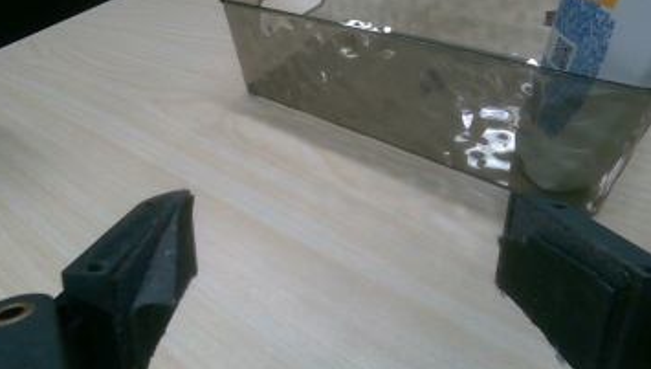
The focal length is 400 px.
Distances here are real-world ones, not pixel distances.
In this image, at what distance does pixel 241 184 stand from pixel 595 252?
0.208 metres

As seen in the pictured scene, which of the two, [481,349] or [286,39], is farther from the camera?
[286,39]

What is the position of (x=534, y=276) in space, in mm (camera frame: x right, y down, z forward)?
(44, 19, 86)

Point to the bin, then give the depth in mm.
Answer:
(398, 74), 218 mm

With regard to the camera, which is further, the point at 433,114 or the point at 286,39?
the point at 286,39

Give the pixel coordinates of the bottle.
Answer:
[618, 19]

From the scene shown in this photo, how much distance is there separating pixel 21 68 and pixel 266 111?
313mm

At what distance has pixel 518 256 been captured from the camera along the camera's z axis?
0.091 meters

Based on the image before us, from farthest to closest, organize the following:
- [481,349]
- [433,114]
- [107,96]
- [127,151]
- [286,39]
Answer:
[107,96], [127,151], [286,39], [433,114], [481,349]

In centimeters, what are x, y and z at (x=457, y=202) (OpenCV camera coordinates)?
(7.3, 1.0, 22.5)

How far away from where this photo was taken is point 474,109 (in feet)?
0.668

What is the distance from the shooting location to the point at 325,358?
170 millimetres

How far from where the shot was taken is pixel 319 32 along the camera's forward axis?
0.234 m

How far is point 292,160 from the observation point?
265 millimetres

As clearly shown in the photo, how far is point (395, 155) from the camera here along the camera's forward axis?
259 millimetres

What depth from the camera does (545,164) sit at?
0.654 feet

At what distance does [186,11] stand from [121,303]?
1.642 ft

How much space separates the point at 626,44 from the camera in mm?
154

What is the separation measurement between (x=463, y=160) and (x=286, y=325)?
13.3 cm
